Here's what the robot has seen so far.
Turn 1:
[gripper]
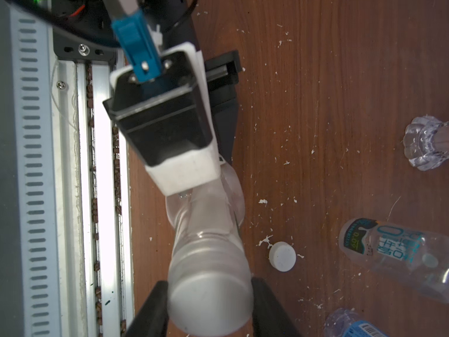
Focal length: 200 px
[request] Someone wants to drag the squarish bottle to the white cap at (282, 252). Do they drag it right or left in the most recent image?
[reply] Left
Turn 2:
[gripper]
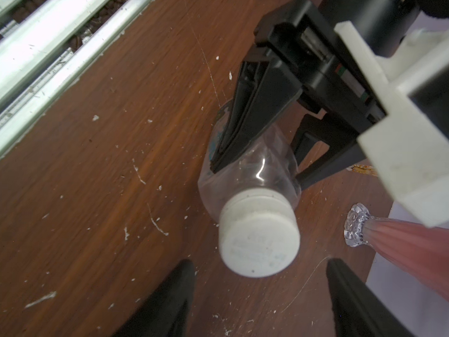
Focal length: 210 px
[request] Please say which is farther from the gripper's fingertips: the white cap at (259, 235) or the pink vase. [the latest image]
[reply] The pink vase
